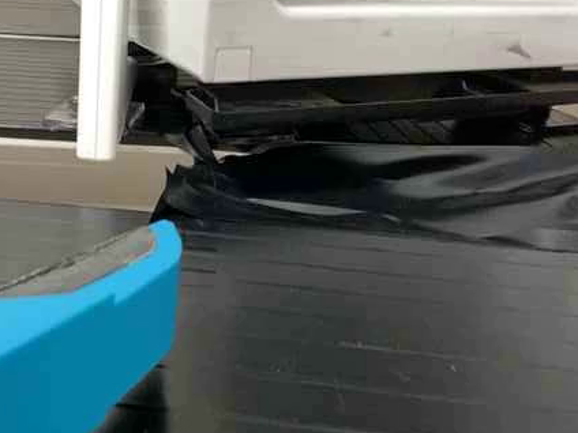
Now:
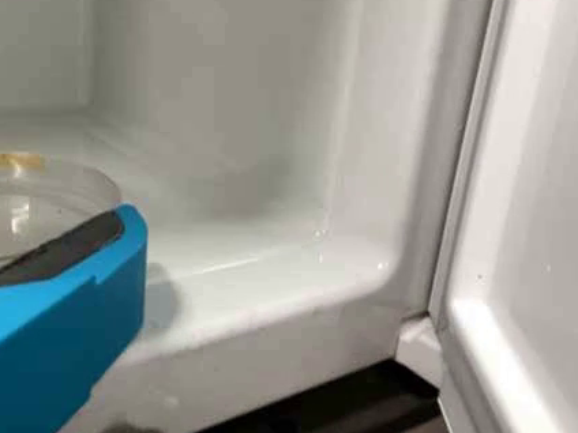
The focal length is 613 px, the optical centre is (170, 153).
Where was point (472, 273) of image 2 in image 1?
out of view
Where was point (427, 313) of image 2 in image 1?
out of view
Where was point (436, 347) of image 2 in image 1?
out of view
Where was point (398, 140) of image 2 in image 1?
out of view
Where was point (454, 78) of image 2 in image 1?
out of view
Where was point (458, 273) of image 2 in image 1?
out of view
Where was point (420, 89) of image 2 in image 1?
out of view
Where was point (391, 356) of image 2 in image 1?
out of view
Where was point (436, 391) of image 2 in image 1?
out of view
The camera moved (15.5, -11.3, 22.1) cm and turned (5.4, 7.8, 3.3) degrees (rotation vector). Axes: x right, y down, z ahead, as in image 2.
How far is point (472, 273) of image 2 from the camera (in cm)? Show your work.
Match in image 1: out of view, so can't triangulate
Depth by eye ≈ 18.0 cm
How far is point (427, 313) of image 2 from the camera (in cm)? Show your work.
Match in image 1: out of view, so can't triangulate
Depth by eye ≈ 23.2 cm
